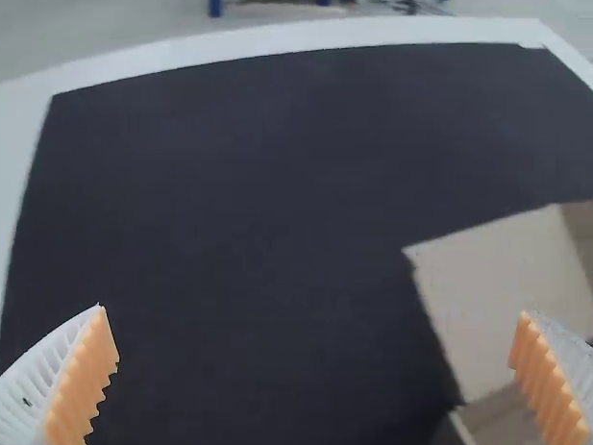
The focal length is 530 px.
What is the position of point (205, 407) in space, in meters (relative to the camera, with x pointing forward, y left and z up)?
(0.438, 0.082, -0.163)

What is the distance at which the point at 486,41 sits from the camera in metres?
1.000

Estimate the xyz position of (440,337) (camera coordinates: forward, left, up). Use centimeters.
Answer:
(35.9, -10.2, -8.2)

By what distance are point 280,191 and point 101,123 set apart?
0.336m

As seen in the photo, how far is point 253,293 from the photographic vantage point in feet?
1.747

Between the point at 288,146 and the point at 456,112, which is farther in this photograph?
the point at 456,112

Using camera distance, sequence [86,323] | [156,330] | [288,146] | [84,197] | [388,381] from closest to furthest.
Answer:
[86,323]
[388,381]
[156,330]
[84,197]
[288,146]

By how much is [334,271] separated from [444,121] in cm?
34.4

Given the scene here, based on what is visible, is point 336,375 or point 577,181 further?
point 577,181

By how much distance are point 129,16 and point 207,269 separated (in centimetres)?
305.1

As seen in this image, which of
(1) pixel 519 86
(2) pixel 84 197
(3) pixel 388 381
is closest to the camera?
(3) pixel 388 381

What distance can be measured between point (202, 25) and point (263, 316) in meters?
2.725

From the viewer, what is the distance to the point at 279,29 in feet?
3.308

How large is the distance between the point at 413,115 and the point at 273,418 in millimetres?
514

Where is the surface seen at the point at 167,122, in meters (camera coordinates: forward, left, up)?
(0.761, 0.193, 0.150)

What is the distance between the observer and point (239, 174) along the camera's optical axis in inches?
26.31

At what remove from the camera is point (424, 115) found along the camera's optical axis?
0.772 metres

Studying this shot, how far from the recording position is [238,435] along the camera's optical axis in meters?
0.419

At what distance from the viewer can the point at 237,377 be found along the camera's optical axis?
0.462 m

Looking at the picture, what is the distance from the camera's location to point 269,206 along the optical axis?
0.626m

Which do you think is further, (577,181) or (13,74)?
(13,74)

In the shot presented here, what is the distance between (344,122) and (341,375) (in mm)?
407

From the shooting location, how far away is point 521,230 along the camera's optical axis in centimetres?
40.9
